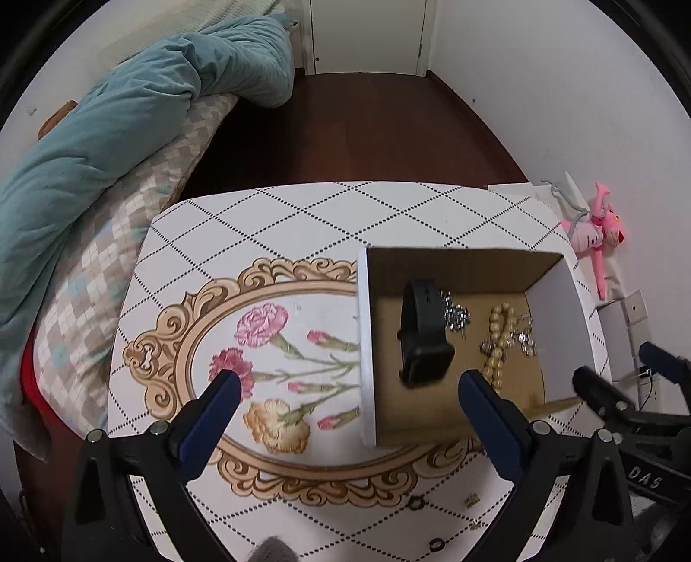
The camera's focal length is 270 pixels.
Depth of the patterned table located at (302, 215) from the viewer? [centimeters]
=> 26.8 centimetres
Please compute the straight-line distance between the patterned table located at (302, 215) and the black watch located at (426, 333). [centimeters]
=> 18.0 centimetres
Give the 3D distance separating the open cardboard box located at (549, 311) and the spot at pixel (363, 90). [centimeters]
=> 173.0 centimetres
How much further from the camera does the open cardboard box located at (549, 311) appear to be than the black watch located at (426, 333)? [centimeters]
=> 3.0 centimetres
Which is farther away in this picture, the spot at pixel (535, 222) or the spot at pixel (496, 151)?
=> the spot at pixel (496, 151)
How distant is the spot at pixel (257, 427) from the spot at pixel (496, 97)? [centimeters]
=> 148.5 centimetres
